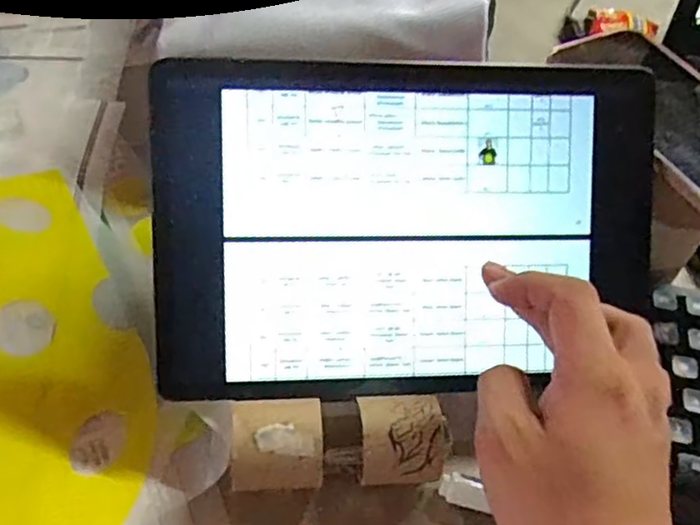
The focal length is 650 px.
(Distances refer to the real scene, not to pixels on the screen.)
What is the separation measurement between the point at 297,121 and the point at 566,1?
0.419m

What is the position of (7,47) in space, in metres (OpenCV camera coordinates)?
(-0.280, -0.176, 0.532)

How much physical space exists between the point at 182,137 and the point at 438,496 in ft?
0.716

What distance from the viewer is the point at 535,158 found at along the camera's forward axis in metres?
0.329

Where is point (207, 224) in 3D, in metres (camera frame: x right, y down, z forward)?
(-0.068, -0.018, 0.312)

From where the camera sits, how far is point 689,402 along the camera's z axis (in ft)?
1.138

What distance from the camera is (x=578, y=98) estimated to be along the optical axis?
0.328 metres

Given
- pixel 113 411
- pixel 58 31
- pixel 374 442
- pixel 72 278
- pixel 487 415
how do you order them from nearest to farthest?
pixel 487 415, pixel 374 442, pixel 113 411, pixel 72 278, pixel 58 31

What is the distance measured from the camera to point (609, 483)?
0.235 m

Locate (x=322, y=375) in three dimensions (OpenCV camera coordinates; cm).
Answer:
(-1.4, 5.7, 32.6)

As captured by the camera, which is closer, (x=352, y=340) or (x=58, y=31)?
(x=352, y=340)

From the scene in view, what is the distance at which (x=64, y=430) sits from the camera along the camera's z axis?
33.8 cm

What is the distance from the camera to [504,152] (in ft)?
1.071

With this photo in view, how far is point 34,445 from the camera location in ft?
1.087

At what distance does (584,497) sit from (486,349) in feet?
0.356

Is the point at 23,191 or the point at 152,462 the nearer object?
the point at 152,462

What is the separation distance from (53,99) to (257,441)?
1.074 feet

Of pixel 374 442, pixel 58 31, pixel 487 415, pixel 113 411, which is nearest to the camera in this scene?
pixel 487 415

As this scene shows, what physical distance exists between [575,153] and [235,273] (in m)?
0.181

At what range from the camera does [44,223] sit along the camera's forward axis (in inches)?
15.99

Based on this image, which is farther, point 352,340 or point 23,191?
point 23,191

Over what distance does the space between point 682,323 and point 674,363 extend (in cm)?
2.7

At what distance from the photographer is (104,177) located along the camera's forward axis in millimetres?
429
